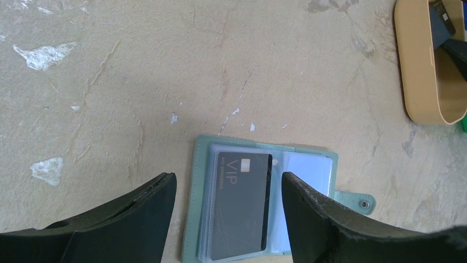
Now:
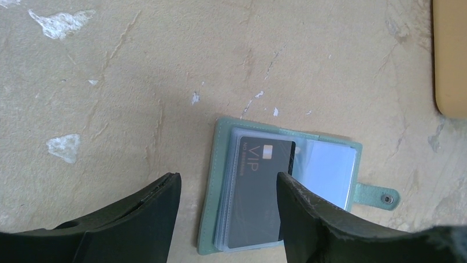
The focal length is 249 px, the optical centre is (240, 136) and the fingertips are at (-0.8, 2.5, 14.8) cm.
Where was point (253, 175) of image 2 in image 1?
[232, 187]
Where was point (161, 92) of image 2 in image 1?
[141, 114]
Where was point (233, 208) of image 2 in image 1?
[215, 221]
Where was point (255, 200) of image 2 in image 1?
[236, 212]
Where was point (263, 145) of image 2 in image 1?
[241, 159]
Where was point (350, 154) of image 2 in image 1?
[326, 163]
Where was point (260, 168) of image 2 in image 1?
[239, 181]
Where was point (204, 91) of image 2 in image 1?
[182, 111]
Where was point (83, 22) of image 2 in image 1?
[65, 53]
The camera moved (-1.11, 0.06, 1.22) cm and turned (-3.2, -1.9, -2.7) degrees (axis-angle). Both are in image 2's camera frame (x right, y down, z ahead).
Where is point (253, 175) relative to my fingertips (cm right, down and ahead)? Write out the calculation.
Match in image 1: (232, 187)
Lens distortion: small
Without the rotation = (232, 187) rotated by (3.2, 1.9, 2.7) degrees = (238, 172)
Disparity in x = 238 - 253 = -15 px
Pixels from centre = 238 - 240 = -2 px
Depth = (focal length * move right - pixels from centre * move ahead) / disparity = (249 * (-1.11) - (-2) * 1.22) / (-15) = (-276.39 - (-2.44)) / (-15) = -273.95 / (-15) = 18.3 cm
Right of the camera = (x - centre x) * depth / focal length = (253 - 240) * 18.3 / 249 = 1.0 cm
Down from the camera = (y - centre y) * depth / focal length = (175 - 136) * 18.3 / 249 = 2.9 cm
Offset = (right, down, depth) - fingertips = (1.0, 2.9, 18.3) - (-0.8, 2.5, 14.8) = (1.8, 0.4, 3.5) cm
Between the fingers? no
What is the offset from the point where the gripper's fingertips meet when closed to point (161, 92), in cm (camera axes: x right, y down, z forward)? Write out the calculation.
Match in image 1: (141, 114)
Lens distortion: small
Without the rotation = (141, 114) rotated by (3.2, 1.9, 2.7) degrees = (151, 96)
Disparity in x = 151 - 161 = -10 px
Pixels from centre = 151 - 240 = -89 px
Depth = (focal length * move right - pixels from centre * move ahead) / disparity = (249 * (-1.11) - (-89) * 1.22) / (-10) = (-276.39 - (-108.58)) / (-10) = -167.81 / (-10) = 16.8 cm
Right of the camera = (x - centre x) * depth / focal length = (161 - 240) * 16.8 / 249 = -5.3 cm
Down from the camera = (y - centre y) * depth / focal length = (92 - 136) * 16.8 / 249 = -3.0 cm
Offset = (right, down, depth) - fingertips = (-5.3, -3.0, 16.8) - (-0.8, 2.5, 14.8) = (-4.5, -5.5, 2.0) cm
Between the fingers? no
